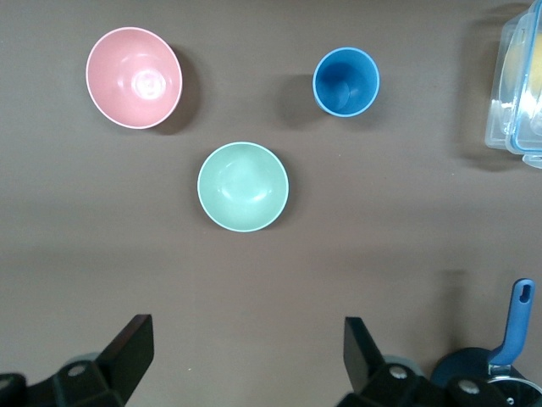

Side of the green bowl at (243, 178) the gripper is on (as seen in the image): right
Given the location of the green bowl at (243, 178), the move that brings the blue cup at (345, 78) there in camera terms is 6.1 inches to the left, 5.7 inches down and 1.9 inches forward.
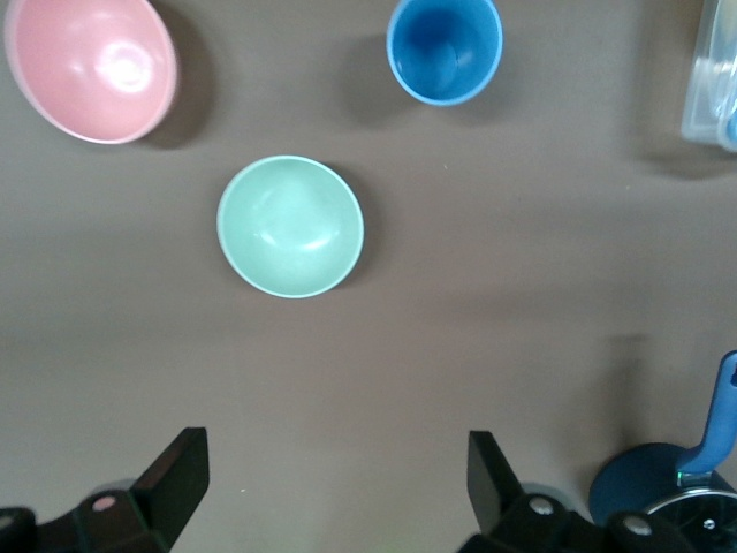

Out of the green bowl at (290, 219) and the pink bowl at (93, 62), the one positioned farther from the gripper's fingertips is the pink bowl.
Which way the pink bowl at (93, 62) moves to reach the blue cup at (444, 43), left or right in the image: right.
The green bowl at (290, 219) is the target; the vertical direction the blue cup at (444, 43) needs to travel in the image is down.
